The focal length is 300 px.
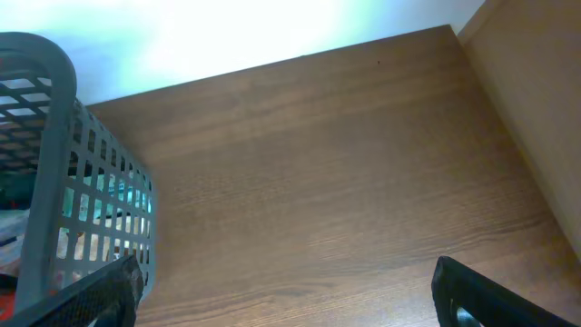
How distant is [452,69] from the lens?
572 millimetres

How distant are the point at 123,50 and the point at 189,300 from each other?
40.5 centimetres

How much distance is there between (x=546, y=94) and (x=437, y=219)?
0.904ft

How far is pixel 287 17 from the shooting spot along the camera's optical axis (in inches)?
19.37

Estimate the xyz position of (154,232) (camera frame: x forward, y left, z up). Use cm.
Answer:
(47.1, 21.4, -11.2)

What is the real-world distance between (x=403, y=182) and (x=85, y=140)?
1.477 ft

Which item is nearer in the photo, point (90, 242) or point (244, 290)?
point (90, 242)

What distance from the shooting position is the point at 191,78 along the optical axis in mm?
573

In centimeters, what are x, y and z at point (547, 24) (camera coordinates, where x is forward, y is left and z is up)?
(46.9, -41.7, 22.2)

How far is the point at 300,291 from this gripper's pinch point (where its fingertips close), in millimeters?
384

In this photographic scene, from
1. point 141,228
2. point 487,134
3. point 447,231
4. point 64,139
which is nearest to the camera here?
point 64,139

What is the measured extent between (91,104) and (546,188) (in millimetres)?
830

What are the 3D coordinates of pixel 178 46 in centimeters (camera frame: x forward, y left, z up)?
(49.0, 18.3, 19.3)

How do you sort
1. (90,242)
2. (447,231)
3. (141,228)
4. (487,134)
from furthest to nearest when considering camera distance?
(487,134)
(447,231)
(141,228)
(90,242)

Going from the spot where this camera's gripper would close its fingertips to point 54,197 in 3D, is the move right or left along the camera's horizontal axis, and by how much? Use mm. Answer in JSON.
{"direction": "left", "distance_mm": 166}

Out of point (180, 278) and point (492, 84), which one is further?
point (492, 84)

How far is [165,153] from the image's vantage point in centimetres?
52.7

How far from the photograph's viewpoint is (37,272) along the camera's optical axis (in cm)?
19.1

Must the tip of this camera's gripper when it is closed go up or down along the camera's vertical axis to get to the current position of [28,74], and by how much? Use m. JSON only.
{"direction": "up", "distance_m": 0.119}

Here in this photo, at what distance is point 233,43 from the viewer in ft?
1.688

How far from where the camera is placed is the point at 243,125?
542mm

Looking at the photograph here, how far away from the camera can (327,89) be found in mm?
564

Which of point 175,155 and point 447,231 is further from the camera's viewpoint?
point 175,155

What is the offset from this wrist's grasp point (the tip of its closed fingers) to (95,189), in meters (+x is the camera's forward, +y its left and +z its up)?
(0.203, 0.195, 0.007)

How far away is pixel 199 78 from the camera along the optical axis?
0.579 metres

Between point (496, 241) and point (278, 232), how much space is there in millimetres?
345

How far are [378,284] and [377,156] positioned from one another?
20.8 cm
